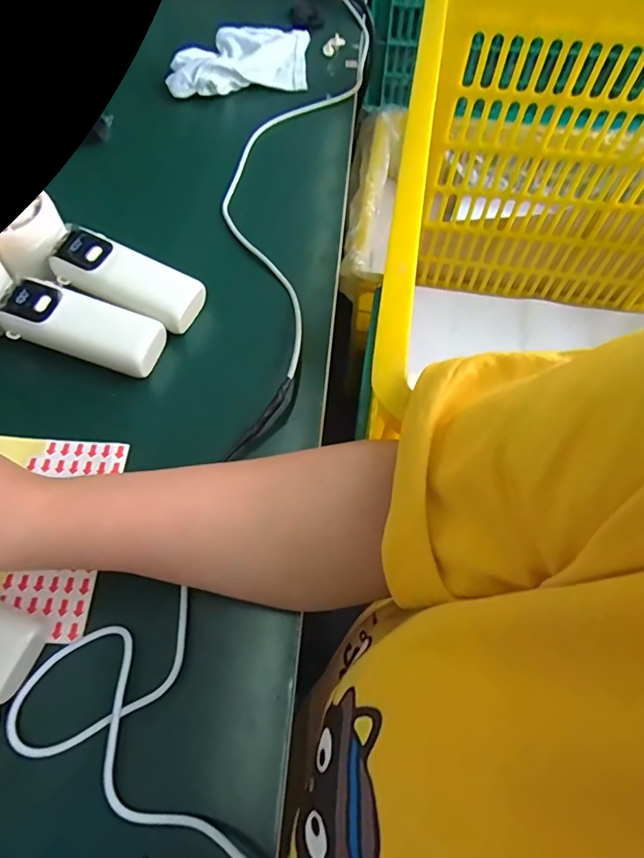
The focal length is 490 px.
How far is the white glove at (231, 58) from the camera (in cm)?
49.4
